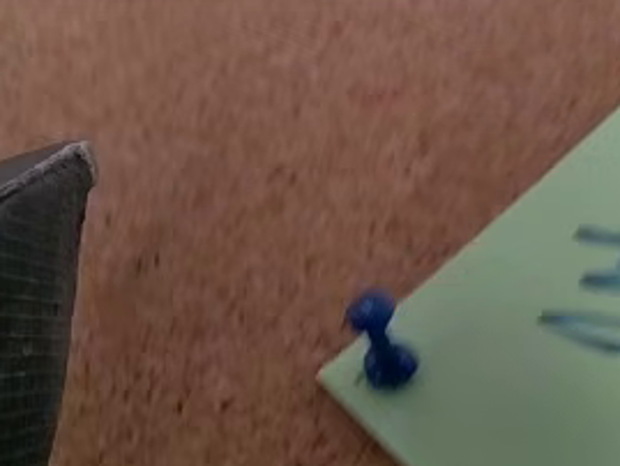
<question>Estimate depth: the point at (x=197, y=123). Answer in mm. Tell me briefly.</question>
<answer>About 167 mm.</answer>
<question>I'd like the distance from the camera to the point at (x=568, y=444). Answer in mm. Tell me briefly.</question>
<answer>Somewhere near 118 mm.</answer>
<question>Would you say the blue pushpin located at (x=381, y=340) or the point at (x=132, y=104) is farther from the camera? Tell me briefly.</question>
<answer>The point at (x=132, y=104) sits farther back.</answer>
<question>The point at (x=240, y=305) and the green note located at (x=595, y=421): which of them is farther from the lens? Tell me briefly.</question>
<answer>The point at (x=240, y=305).</answer>
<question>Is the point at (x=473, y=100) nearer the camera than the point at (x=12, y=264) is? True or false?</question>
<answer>False</answer>
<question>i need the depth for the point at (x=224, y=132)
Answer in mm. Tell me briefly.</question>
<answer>Close to 164 mm.</answer>
